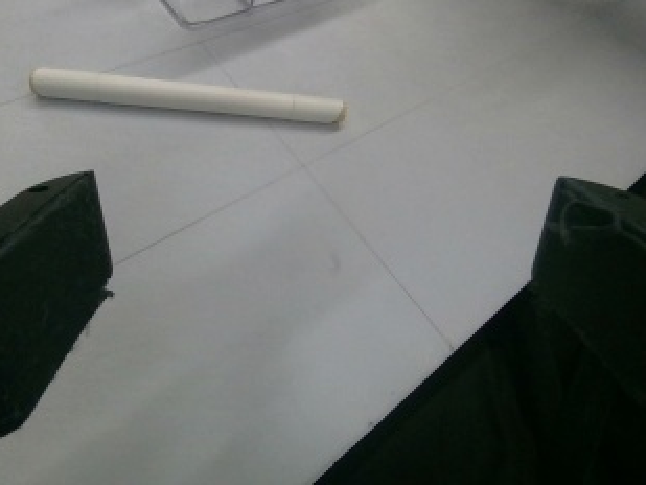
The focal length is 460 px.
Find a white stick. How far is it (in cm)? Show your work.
Location: (182, 97)
Edges: (29, 81), (343, 112)
Size in the image = √((343 - 29)² + (112 - 81)²) = 316 px
Real size ≈ 14.5 cm
Distance from the camera = focal length · real size / size in the image = 460 · 14.5 / 316 = 21.1 cm
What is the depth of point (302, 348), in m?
0.179
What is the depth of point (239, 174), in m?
0.209
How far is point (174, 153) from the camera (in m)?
0.206
